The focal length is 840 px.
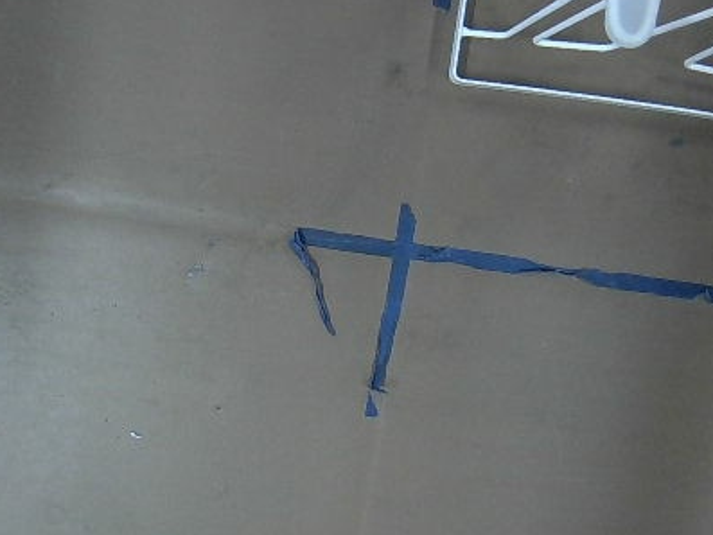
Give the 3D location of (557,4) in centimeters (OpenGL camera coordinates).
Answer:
(10.9, 14.3, -47.3)

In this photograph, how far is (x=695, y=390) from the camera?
20.05 inches

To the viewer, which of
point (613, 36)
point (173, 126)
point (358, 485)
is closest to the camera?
point (613, 36)

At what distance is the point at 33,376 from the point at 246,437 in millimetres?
133

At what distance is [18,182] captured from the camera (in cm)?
47.2

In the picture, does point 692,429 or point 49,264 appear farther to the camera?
point 692,429

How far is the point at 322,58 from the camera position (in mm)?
474

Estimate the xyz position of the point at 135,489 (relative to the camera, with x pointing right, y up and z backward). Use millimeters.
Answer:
(-135, -136, -498)

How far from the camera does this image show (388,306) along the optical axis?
493 mm

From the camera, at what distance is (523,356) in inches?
19.71

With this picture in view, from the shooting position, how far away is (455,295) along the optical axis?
0.494 metres

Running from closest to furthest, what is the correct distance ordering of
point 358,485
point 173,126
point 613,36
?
1. point 613,36
2. point 173,126
3. point 358,485

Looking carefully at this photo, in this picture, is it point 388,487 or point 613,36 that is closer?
point 613,36

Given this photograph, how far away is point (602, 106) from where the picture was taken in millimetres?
486

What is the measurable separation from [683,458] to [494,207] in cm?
19.3

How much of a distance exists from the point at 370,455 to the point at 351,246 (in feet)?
0.418

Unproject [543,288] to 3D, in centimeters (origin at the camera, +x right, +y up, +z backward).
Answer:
(10.8, -1.2, -49.6)

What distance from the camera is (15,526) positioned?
49.6 cm

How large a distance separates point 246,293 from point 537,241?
0.171 m

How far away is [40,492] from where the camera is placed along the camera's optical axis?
49.5 centimetres

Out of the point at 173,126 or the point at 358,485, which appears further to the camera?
the point at 358,485

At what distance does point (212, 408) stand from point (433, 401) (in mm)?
133

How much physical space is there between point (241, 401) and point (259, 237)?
99 mm
